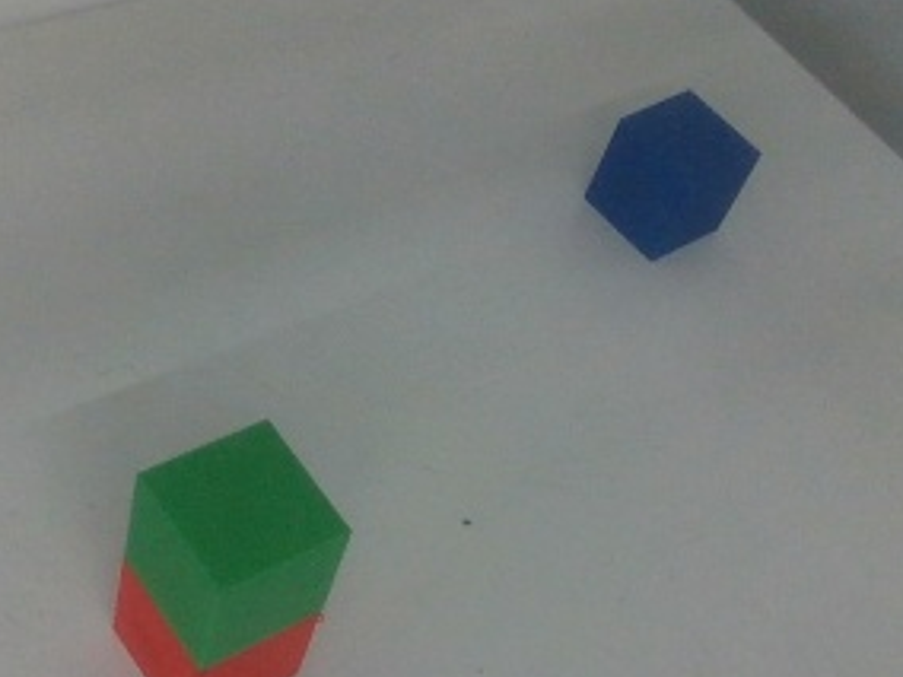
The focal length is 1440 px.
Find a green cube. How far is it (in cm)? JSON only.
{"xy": [236, 538], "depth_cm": 44.2}
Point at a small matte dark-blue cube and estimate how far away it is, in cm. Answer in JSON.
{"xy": [682, 157], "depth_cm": 66.9}
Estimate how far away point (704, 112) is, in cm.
68.9
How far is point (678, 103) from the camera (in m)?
0.690
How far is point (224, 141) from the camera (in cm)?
71.6
